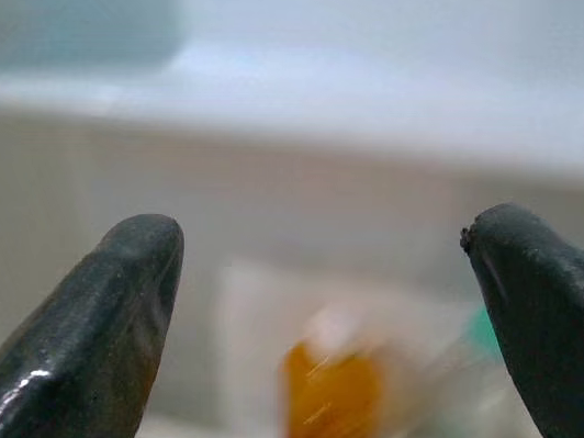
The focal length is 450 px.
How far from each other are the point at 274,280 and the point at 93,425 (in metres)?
0.23

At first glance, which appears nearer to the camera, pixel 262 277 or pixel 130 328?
pixel 130 328

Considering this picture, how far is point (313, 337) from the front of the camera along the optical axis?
0.902 feet

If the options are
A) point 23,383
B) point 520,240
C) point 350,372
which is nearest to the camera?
point 23,383

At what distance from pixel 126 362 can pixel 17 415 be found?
0.058ft

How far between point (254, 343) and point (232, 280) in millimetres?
56

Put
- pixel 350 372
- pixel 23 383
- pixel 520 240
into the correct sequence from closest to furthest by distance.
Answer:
pixel 23 383
pixel 520 240
pixel 350 372

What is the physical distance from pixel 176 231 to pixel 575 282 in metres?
0.07

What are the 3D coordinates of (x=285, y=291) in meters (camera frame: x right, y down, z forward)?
(-0.004, 0.049, 0.297)

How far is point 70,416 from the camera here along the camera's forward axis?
2.25 inches

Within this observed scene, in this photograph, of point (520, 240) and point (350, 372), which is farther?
point (350, 372)

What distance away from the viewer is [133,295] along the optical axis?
6.9cm

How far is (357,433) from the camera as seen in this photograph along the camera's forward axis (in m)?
0.28

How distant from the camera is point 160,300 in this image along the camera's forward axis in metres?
0.08

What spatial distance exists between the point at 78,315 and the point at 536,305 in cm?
7.1

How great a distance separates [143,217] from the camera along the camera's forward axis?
9.0cm

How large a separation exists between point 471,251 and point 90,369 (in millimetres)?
77

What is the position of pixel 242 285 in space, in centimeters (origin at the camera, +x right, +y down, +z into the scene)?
(-3.5, 4.7, 30.9)

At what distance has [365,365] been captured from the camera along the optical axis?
0.28m

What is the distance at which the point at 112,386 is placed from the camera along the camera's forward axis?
65 millimetres

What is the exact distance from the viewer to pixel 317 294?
0.29m

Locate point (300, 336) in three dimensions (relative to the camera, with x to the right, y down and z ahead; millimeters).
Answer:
(6, 82, 310)

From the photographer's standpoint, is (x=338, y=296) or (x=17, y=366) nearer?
(x=17, y=366)
